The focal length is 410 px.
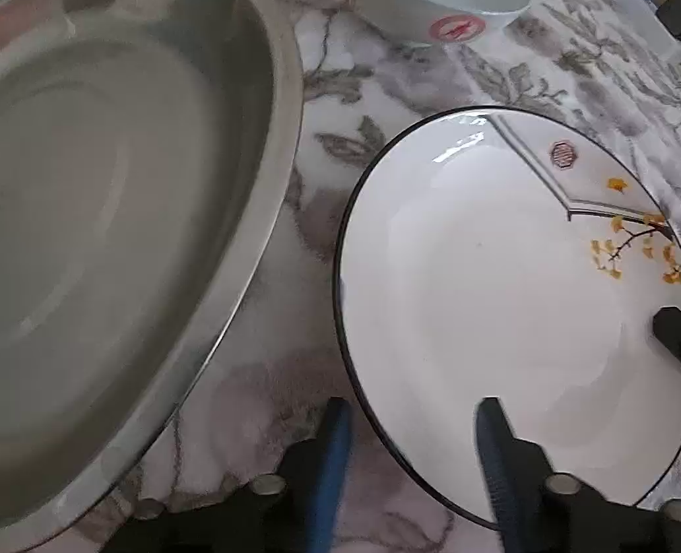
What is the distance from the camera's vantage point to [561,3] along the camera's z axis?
0.268 meters

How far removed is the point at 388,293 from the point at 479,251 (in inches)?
1.86

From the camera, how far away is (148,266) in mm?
117

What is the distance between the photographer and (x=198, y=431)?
13.0cm

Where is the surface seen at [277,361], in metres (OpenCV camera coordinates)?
(-0.023, 0.030, 0.142)

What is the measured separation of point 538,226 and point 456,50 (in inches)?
4.86

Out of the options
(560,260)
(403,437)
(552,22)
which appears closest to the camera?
(403,437)

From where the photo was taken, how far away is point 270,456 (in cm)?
13.1

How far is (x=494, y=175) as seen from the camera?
0.171 meters

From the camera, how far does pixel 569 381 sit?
0.151 metres

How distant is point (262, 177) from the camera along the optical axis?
9.2 centimetres

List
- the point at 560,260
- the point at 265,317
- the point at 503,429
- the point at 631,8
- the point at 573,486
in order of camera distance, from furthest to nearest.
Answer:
the point at 631,8
the point at 560,260
the point at 265,317
the point at 503,429
the point at 573,486

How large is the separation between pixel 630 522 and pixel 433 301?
110mm

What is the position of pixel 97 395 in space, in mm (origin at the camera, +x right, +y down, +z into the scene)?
(-72, 32, 99)

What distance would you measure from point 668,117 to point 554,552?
36.6 centimetres

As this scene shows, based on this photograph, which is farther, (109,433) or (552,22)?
(552,22)

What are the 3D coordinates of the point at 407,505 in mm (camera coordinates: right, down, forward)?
(22, 84, 131)

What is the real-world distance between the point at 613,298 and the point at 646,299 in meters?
0.021

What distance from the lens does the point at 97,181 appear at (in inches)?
4.86

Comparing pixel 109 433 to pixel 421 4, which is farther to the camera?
pixel 421 4

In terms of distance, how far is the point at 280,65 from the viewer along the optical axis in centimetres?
10.5

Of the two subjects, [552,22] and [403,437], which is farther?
[552,22]

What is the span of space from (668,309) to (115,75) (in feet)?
0.909
